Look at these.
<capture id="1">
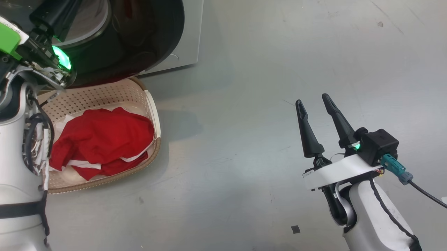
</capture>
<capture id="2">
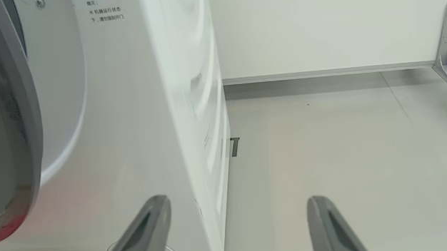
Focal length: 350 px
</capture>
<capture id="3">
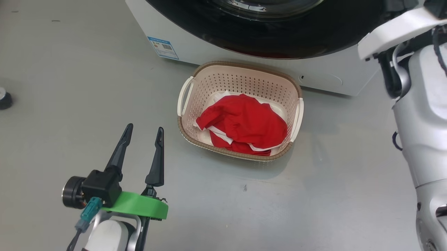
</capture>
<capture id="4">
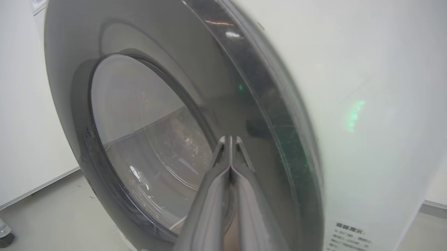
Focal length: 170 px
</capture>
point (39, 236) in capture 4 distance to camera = 61.6 cm.
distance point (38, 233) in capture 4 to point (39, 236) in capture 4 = 2.4 cm.
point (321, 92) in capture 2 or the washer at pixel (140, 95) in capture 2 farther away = Point (321, 92) in capture 2.
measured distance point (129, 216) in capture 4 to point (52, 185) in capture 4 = 99.7 cm.
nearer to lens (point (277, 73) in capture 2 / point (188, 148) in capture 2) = Point (188, 148) in capture 2.
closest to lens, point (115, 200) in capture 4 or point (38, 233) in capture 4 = Point (115, 200) in capture 4.
